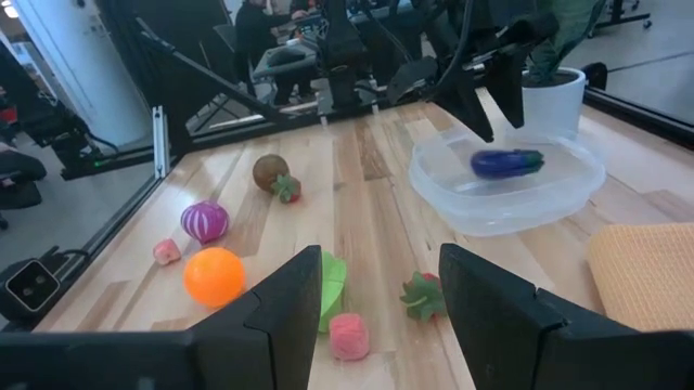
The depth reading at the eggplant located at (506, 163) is fifteen inches.
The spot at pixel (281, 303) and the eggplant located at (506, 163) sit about fifteen inches from each other.
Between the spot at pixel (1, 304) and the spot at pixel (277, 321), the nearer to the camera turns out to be the spot at pixel (277, 321).
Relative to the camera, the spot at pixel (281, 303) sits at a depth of three inches.
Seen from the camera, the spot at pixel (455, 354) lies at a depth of nine inches.
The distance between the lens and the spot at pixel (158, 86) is twenty-seven inches.
